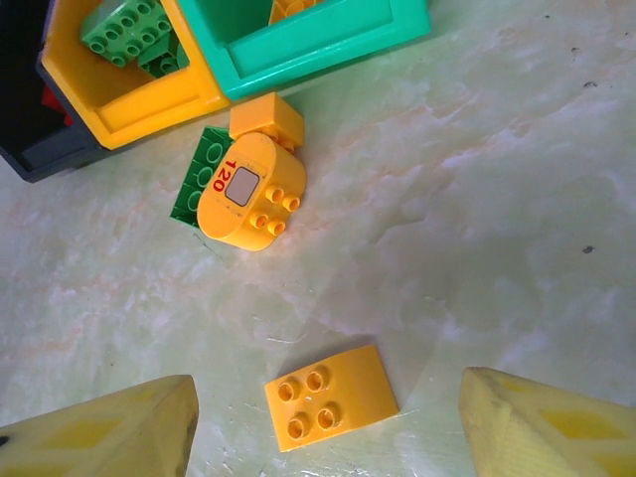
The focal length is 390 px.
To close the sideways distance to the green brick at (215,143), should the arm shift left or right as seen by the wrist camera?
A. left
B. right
A
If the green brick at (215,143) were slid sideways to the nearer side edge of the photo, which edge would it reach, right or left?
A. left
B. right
A
